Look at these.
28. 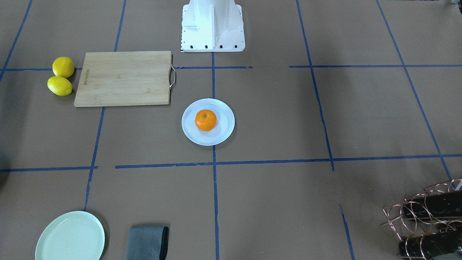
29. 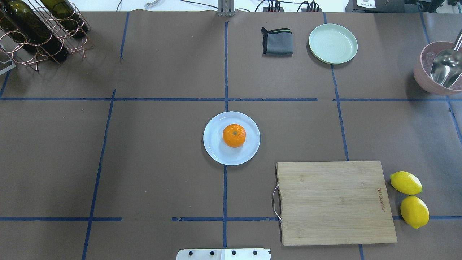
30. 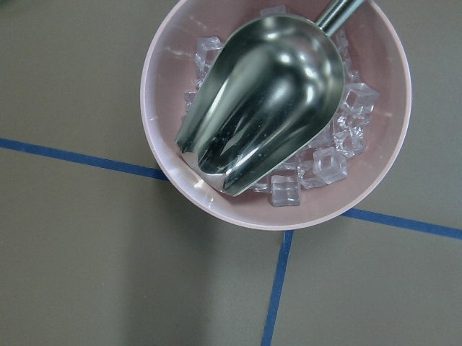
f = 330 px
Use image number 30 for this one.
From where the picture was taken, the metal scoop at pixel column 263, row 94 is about 26 cm away.
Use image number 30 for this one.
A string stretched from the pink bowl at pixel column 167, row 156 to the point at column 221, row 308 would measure 18 cm.
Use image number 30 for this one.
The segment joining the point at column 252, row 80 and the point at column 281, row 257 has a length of 19 cm.
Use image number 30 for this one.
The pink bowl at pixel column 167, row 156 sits 27 cm from the camera.
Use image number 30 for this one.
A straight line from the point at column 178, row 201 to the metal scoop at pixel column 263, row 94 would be 15 cm long.
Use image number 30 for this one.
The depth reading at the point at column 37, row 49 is 35 cm.
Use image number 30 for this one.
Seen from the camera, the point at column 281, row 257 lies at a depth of 35 cm.
